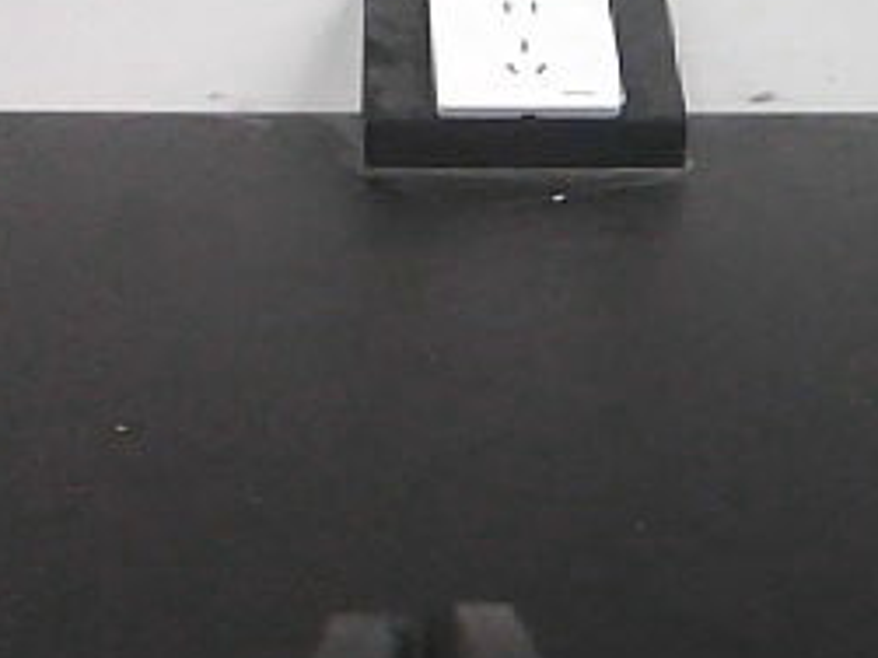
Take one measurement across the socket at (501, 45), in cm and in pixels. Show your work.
True size ≈ 8.3 cm
Edge pixels: (432, 45), (613, 45)
Size in the image = 613 - 432 = 181 px
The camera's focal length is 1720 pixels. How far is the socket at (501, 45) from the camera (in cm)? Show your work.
Distance from the camera = focal length × true size / size in the image = 1720 × 8.3 / 181 = 78.9 cm
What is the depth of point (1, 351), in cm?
58.1
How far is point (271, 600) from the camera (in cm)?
44.5
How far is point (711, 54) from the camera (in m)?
0.847
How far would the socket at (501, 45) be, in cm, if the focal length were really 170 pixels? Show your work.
Distance from the camera = focal length × true size / size in the image = 170 × 8.3 / 181 = 7.8 cm
